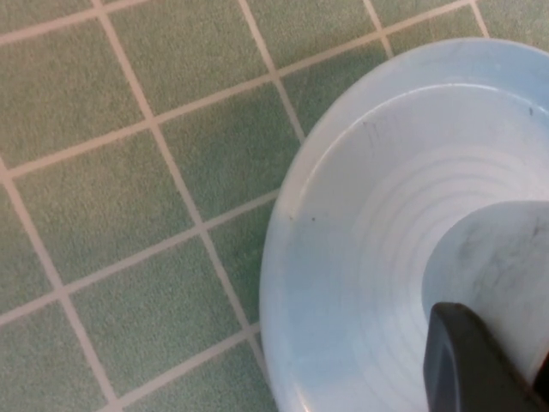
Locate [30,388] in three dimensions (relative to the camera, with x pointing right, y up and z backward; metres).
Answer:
(-0.083, -0.060, -0.178)

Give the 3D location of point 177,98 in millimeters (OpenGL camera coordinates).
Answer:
(-39, 44, -204)

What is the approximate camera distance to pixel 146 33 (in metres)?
0.203

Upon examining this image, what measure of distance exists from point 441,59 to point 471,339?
15.8 cm

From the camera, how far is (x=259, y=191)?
209mm

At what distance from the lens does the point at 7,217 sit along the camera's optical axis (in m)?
0.181

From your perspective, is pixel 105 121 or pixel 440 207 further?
pixel 440 207

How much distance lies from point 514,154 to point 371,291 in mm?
94

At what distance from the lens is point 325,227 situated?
211mm

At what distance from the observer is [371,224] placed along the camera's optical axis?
0.710ft

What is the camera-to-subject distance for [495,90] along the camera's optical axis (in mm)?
236

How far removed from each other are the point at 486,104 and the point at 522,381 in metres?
0.178

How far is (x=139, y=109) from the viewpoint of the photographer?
0.652 feet

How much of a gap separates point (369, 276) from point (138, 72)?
0.399 feet

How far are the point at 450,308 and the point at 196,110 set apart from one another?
0.131 m

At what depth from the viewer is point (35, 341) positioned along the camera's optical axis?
0.590 feet

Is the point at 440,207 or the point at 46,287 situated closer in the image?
the point at 46,287

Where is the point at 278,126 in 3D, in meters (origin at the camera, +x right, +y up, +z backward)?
(0.001, 0.035, -0.215)

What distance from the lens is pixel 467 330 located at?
10.0 centimetres

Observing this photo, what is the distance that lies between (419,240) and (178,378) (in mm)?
112

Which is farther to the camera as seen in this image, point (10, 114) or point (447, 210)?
point (447, 210)
